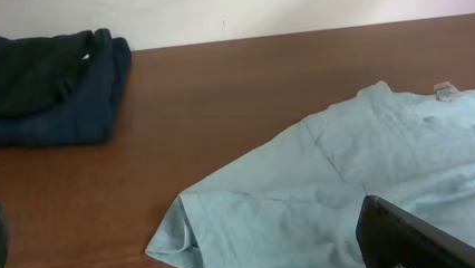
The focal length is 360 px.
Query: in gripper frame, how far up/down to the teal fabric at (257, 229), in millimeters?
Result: Move the gripper 159 millimeters down.
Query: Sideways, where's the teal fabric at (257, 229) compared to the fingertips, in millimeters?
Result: About 59 millimeters to the right, I think.
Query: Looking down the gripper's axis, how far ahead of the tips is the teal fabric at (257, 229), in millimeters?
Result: Around 142 millimeters forward.
